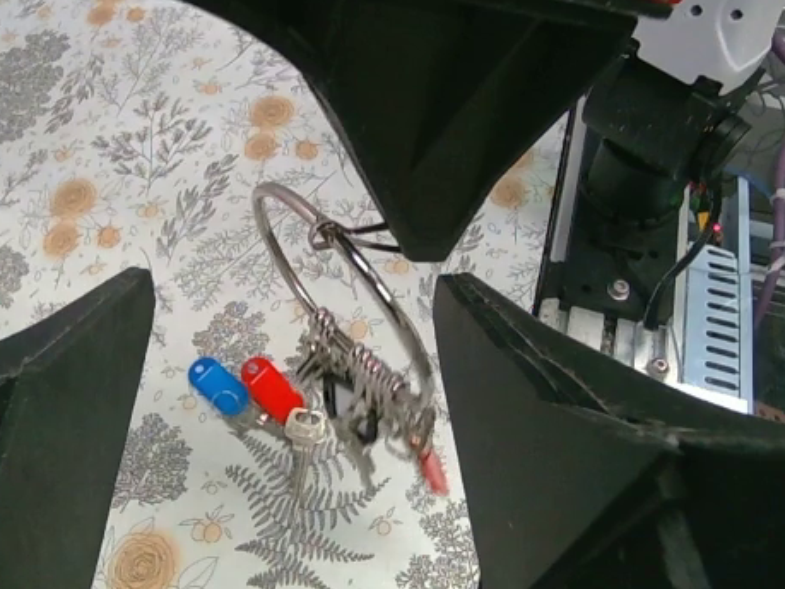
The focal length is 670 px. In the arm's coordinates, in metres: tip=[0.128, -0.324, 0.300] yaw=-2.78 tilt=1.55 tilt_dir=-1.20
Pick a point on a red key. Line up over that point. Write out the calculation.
Red key: at (274, 392)
Going straight down, the gripper lands at: (289, 287)
Gap right in the image ≈ -0.036 m
Gap up in the image ≈ 0.093 m, after correcting for the viewing angle (in raw pixels, the point is below the landing spot)
Image right, in the arm's axes = (cos(yaw), sin(yaw)) = (cos(-2.78), sin(-2.78)) = (-0.935, -0.354)
Image up, in the arm's axes = (-sin(yaw), cos(yaw)) = (0.354, -0.935)
Move = gap right × image right + gap up × image up = -0.036 × (-0.935, -0.354) + 0.093 × (0.354, -0.935) = (0.067, -0.074) m
New position = tip + move = (0.128, -0.324) + (0.067, -0.074) = (0.195, -0.398) m
Distance to move = √(0.067² + (-0.074)²) = 0.100 m
Lined up already (within 0.02 m)? 0.100 ≥ 0.02, so no
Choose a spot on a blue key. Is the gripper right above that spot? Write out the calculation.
Blue key: at (209, 375)
Going straight down, the gripper lands at: (289, 287)
Gap right in the image ≈ -0.080 m
Gap up in the image ≈ 0.107 m, after correcting for the viewing angle (in raw pixels, the point is below the landing spot)
Image right, in the arm's axes = (cos(yaw), sin(yaw)) = (cos(-2.78), sin(-2.78)) = (-0.935, -0.354)
Image up, in the arm's axes = (-sin(yaw), cos(yaw)) = (0.354, -0.935)
Move = gap right × image right + gap up × image up = -0.080 × (-0.935, -0.354) + 0.107 × (0.354, -0.935) = (0.113, -0.072) m
New position = tip + move = (0.128, -0.324) + (0.113, -0.072) = (0.241, -0.396) m
Distance to move = √(0.113² + (-0.072)²) = 0.134 m
Lined up (within 0.02 m)? 0.134 ≥ 0.02, so no
